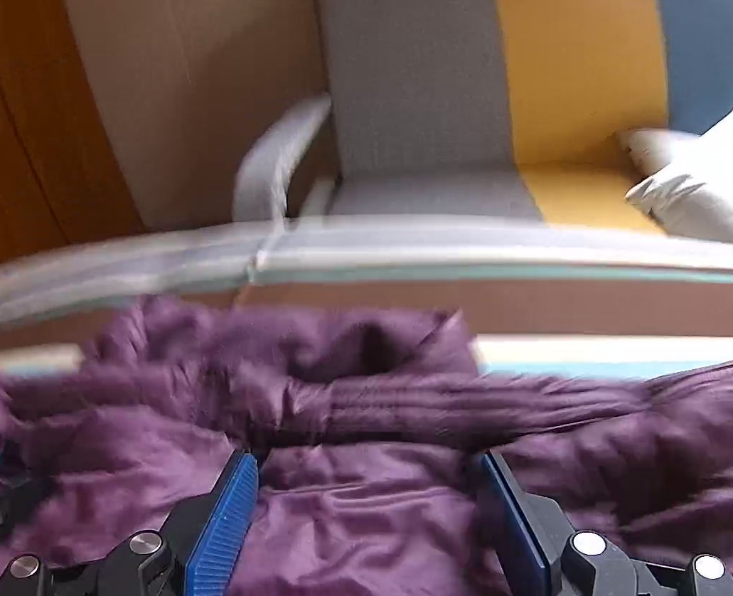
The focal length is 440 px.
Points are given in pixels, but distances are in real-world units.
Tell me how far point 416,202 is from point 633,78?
544 mm

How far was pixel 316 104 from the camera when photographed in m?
0.811

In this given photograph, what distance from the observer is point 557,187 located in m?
0.740

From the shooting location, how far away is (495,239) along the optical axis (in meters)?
0.289

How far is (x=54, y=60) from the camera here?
1045 millimetres

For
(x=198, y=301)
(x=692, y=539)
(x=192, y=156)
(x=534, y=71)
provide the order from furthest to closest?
(x=192, y=156) → (x=534, y=71) → (x=198, y=301) → (x=692, y=539)

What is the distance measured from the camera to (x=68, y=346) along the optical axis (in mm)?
255

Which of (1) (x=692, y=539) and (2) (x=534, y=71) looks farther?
(2) (x=534, y=71)

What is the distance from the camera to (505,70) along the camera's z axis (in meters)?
0.756

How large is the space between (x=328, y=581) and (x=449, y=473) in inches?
2.10

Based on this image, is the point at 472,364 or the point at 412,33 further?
the point at 412,33

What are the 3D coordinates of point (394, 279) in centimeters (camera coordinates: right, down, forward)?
(1.7, -1.1, 26.3)

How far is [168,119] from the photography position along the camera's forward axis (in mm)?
1269

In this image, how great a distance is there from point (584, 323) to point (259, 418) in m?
0.166

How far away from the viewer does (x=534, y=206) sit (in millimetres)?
690

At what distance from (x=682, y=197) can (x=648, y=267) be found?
325mm

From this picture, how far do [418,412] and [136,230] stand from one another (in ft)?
5.585

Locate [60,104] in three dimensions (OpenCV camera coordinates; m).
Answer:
(-1.016, -0.690, 1.116)

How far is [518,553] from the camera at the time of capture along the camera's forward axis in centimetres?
7.5

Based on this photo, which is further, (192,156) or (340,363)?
(192,156)

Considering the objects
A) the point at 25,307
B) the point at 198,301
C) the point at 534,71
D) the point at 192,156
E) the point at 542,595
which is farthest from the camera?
the point at 192,156

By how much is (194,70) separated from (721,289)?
1394 mm

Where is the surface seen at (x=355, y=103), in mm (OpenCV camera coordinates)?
(-21, -401, 843)
